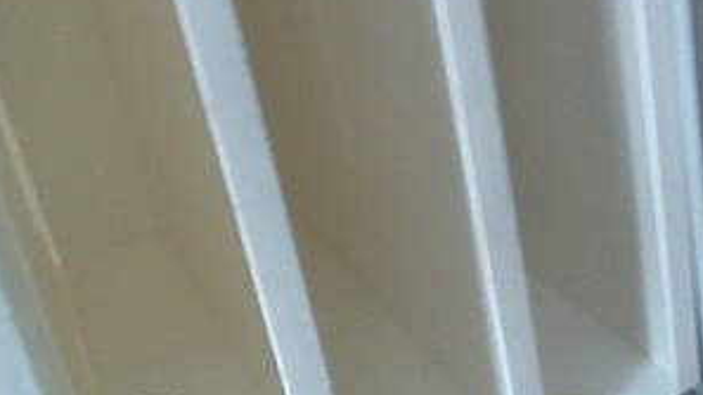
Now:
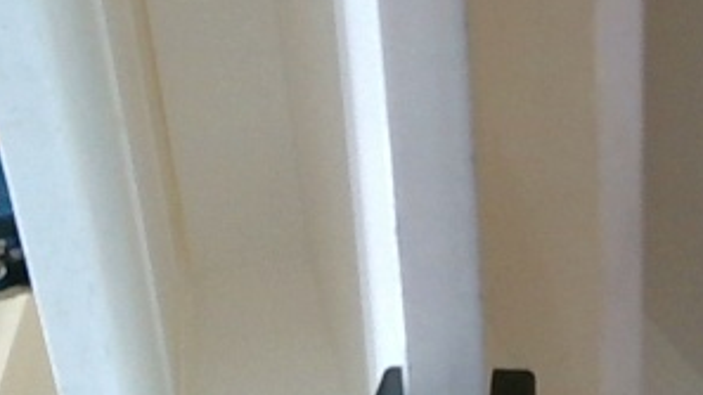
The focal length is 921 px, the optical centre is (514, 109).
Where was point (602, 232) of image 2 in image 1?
[474, 188]
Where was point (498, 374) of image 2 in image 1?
on the gripper
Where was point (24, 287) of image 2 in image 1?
out of view
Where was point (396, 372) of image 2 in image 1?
moved
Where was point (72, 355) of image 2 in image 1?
[1, 388]
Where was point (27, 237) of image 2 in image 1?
out of view
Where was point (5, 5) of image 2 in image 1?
out of view
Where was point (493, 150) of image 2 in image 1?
[362, 135]
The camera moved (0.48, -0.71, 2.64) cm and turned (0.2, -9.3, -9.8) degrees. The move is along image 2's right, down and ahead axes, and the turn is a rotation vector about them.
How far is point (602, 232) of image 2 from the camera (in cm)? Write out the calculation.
In image 1: (474, 188)
Lens distortion: small
Without the rotation = (474, 188) rotated by (-0.2, 9.3, 9.8) degrees = (610, 196)
Disparity in y = 196 - 232 = -36 px
Pixels from centre = 196 - 109 = 87 px
Depth = (focal length × move down - pixels from centre × move ahead) / disparity = (921 × (-0.71) - 87 × 2.64) / (-36) = (-653.91 - 229.68) / (-36) = -883.59 / (-36) = 24.5 cm
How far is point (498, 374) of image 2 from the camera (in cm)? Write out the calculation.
In image 1: it moves with the camera, so can't triangulate
Estimated depth ≈ 15.7 cm
